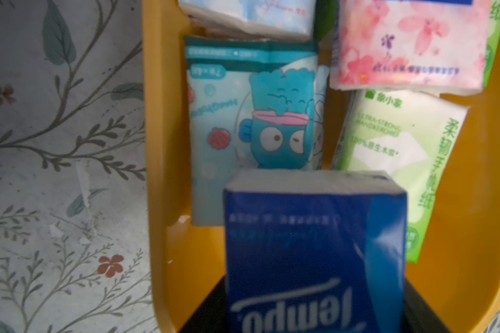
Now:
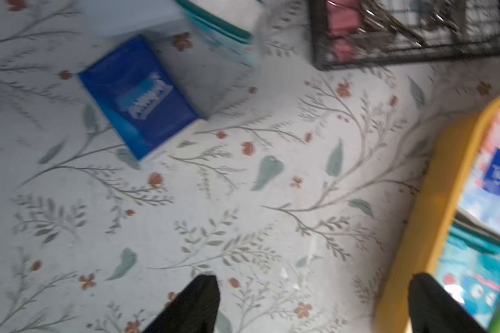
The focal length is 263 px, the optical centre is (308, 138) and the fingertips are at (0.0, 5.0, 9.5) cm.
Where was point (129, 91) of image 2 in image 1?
out of view
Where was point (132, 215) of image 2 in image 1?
out of view
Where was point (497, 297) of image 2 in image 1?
[310, 135]
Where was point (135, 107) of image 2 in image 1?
out of view
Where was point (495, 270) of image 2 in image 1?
[289, 93]
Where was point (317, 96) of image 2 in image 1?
out of view
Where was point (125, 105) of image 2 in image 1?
out of view
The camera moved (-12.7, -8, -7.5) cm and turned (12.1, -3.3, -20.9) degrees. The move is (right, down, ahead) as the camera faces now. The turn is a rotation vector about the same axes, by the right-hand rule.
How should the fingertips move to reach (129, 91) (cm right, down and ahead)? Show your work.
In image 1: out of view, so can't triangulate
Depth ≈ 18.7 cm
Right of the camera = (x - centre x) · depth / focal length = (129 - 308) · 18.7 / 263 = -12.7 cm
Down from the camera = (y - centre y) · depth / focal length = (91 - 138) · 18.7 / 263 = -3.3 cm
From the fingertips = (right, down, depth) - fingertips = (-12.7, -3.3, 18.7) - (0.0, 5.0, 9.5) = (-12.7, -8.3, 9.2) cm
Between the fingers? no
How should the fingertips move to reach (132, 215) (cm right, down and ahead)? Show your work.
In image 1: out of view, so can't triangulate
Depth ≈ 21.0 cm
Right of the camera ≈ -14.1 cm
Down from the camera ≈ 5.8 cm
From the fingertips = (right, down, depth) - fingertips = (-14.1, 5.8, 21.0) - (0.0, 5.0, 9.5) = (-14.1, 0.8, 11.5) cm
Between the fingers? no
